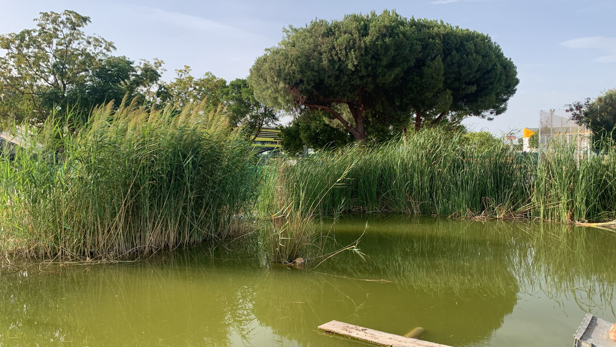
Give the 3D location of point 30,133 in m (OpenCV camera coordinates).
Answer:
(-3.33, -0.48, 5.16)

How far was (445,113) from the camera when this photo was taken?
1823 centimetres

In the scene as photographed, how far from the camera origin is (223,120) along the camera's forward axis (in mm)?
6449

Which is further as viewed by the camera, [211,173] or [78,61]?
[78,61]

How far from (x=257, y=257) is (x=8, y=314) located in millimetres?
2657

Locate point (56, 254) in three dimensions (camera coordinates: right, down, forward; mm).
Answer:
(-3006, 971, 5129)

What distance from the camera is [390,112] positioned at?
17.4 meters

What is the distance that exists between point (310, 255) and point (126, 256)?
2263mm

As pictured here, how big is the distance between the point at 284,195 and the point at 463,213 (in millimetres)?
4572

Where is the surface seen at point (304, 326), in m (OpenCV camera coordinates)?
(-0.03, 1.16, 3.27)

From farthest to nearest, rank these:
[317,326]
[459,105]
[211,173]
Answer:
[459,105], [211,173], [317,326]

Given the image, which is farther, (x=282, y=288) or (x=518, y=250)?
(x=518, y=250)

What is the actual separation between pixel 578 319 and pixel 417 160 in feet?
18.6

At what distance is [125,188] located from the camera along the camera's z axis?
17.0 feet

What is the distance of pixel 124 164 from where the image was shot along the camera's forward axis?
518 centimetres

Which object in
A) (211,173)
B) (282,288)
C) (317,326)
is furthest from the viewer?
(211,173)

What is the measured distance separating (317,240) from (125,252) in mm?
2656

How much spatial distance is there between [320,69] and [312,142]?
381 cm

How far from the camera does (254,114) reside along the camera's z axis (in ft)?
81.5

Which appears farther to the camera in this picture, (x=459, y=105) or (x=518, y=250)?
(x=459, y=105)

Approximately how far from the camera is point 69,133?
5207 mm

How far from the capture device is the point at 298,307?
3670 mm

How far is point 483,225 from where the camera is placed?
7.72m
